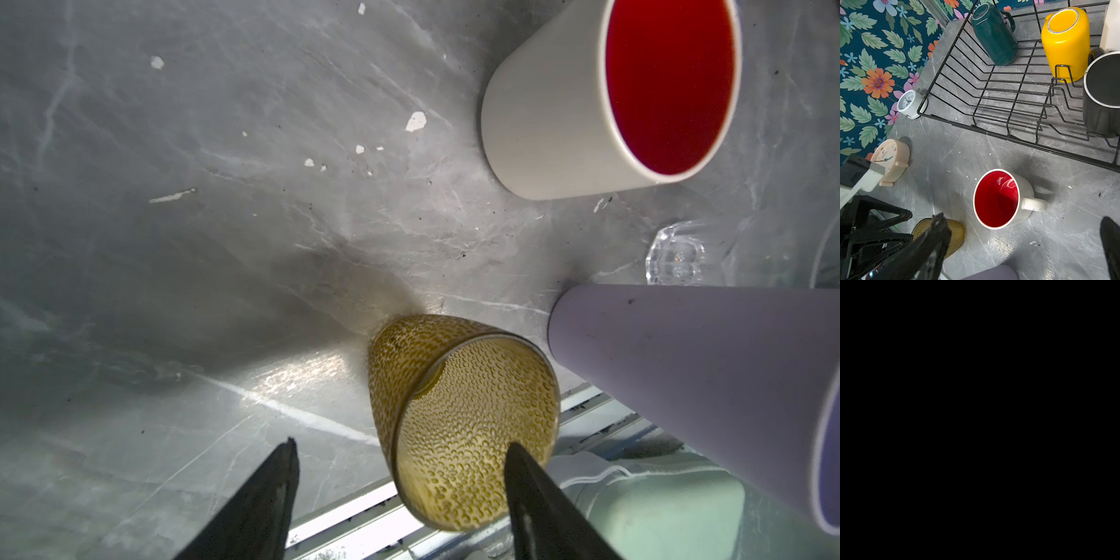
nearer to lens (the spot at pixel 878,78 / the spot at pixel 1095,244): the spot at pixel 1095,244
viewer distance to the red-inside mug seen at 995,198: 0.316 m
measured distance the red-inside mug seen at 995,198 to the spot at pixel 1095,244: 0.183 m
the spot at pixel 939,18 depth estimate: 0.782 m
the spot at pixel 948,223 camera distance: 0.331 m
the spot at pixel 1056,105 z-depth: 0.315 m
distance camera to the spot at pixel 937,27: 0.799 m
